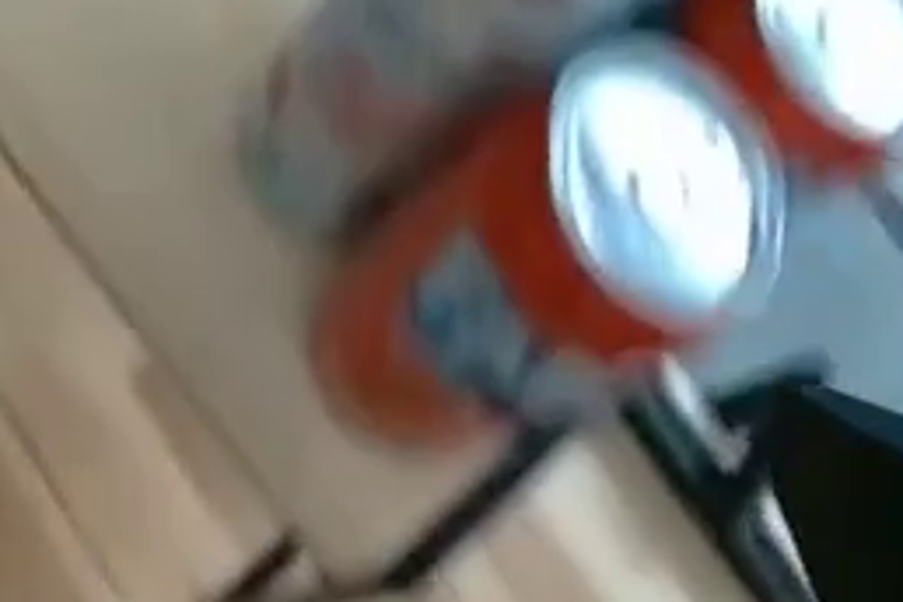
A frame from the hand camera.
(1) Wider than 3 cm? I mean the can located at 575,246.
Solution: yep
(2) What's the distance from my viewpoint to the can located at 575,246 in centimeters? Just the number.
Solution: 21.1
